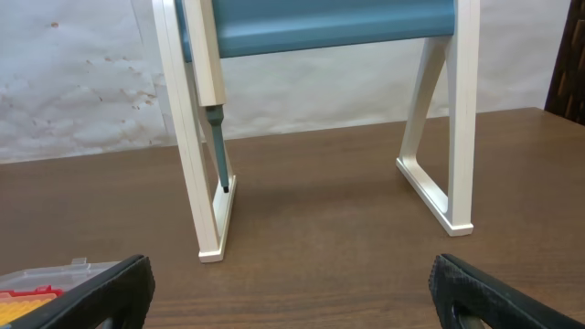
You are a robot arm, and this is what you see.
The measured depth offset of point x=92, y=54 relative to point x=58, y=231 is 5.3 inches.
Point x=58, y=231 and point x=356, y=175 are 17.0 inches apart.
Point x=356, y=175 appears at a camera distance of 18.3 inches.
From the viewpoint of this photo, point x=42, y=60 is 21.3 inches away.
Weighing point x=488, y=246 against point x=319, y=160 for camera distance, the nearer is point x=488, y=246.
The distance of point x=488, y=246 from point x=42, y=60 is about 29.7 inches.
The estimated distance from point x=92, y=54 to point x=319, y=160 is 17.9 inches.
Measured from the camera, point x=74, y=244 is 15.0 inches away.
